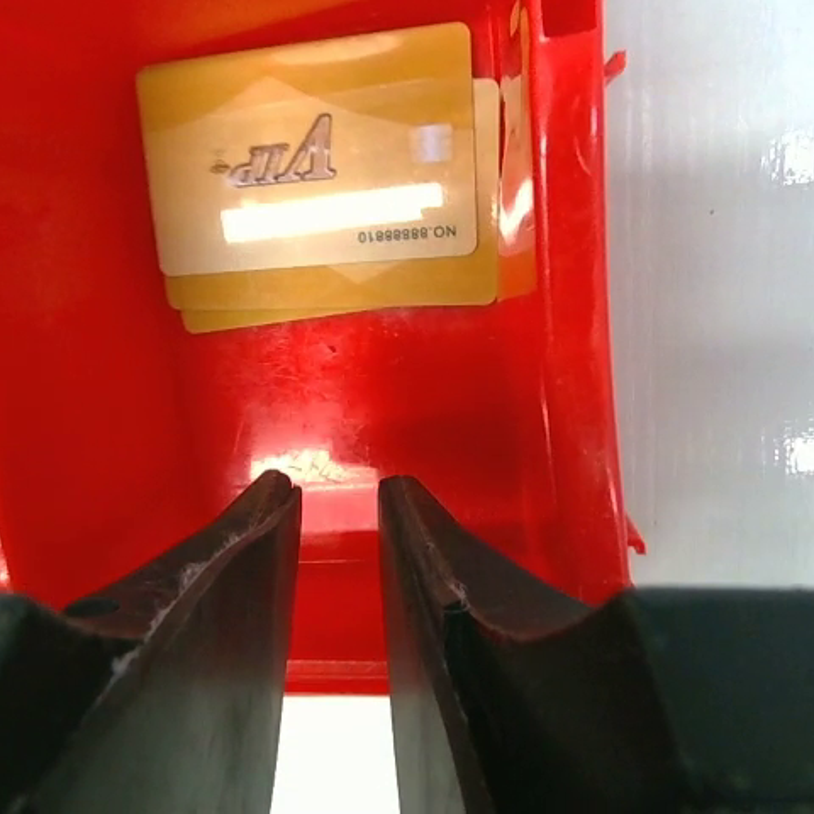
Q1. Longest visible extent of the gold card located at (312, 153)? A rough figure will do.
A1. Approx. 8 cm.

Q2. For a 9 cm opening, is the gold card located at (312, 153) narrow enough? True or false?
A2. True.

Q3. Work out how far the gold card located at (312, 153) is from the camera's viewpoint. A rough figure will do.
A3. Approx. 17 cm.

